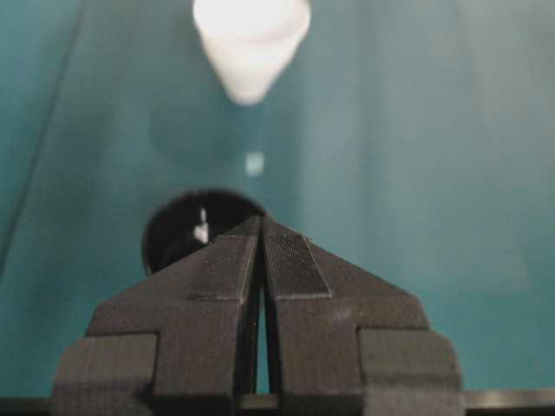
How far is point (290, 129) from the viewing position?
40.4 cm

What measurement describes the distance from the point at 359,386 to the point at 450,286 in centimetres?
28.4

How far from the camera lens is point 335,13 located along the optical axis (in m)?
0.48

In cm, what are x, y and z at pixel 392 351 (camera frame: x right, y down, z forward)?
(2.0, 2.4, 8.9)

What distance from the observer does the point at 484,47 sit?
0.48 meters

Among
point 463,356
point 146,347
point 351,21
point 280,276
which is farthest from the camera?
point 351,21

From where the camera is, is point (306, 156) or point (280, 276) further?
point (306, 156)

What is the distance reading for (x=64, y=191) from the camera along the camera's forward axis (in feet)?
1.18

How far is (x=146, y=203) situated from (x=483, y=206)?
231 mm

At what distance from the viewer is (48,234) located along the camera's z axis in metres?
0.34

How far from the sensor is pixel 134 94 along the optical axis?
40.8cm

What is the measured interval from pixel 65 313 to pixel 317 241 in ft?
0.53

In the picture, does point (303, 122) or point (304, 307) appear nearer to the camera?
point (304, 307)

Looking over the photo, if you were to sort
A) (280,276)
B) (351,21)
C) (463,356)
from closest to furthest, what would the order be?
(280,276) → (463,356) → (351,21)

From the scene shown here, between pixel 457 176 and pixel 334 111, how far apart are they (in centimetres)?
10.2

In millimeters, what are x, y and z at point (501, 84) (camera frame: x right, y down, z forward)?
(193, -99, 452)

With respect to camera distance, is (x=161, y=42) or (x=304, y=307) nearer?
(x=304, y=307)

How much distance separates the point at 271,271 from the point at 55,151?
0.993 ft

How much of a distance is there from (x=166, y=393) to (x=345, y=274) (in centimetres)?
4.3

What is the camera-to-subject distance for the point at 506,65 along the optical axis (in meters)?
0.47

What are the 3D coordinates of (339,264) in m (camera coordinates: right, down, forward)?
(0.015, 0.013, 0.117)

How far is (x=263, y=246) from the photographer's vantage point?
5.71 inches

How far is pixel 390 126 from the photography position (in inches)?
16.31
